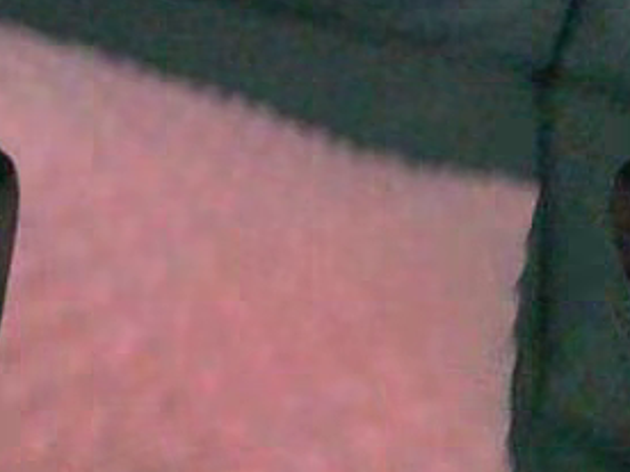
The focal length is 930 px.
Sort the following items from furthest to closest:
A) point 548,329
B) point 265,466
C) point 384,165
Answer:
point 548,329
point 384,165
point 265,466

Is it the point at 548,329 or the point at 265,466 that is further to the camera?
the point at 548,329

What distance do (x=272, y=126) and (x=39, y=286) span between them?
136 millimetres

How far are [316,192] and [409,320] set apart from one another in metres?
0.066

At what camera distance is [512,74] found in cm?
63.7

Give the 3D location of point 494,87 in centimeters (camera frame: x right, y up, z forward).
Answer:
(11.8, 9.9, 61.8)

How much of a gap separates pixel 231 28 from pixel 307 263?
0.902 feet

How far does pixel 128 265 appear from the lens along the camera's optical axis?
331 mm

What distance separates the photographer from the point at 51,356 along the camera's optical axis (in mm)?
313

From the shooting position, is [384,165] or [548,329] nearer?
[384,165]

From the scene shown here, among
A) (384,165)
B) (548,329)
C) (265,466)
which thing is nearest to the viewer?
(265,466)

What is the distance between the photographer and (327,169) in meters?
0.398

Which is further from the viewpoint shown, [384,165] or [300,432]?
[384,165]

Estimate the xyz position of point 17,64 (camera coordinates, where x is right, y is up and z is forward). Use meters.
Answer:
(-0.128, 0.073, 0.385)

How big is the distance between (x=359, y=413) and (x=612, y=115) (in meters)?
0.377

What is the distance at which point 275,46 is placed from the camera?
582 mm

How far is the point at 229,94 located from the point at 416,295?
0.728 ft

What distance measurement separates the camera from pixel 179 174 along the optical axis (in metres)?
0.361

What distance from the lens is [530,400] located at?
1.527ft

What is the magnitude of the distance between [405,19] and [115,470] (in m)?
0.394

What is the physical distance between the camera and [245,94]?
1.782 feet

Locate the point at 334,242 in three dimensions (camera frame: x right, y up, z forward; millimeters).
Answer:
(7, -2, 367)

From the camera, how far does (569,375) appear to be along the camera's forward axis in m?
0.479
